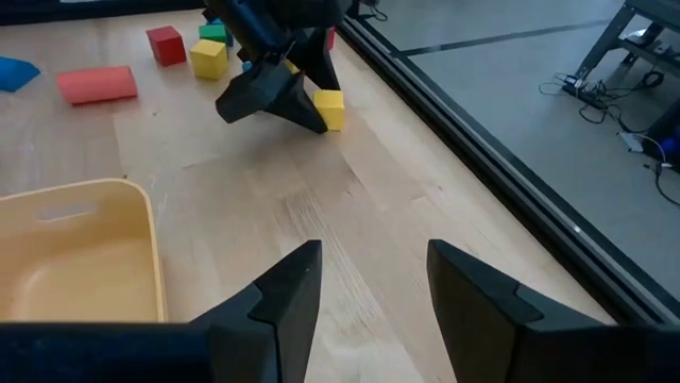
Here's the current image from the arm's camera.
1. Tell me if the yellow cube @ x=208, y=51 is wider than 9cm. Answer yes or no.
No.
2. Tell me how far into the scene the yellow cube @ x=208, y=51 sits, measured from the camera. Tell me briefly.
Looks like 37.5cm.
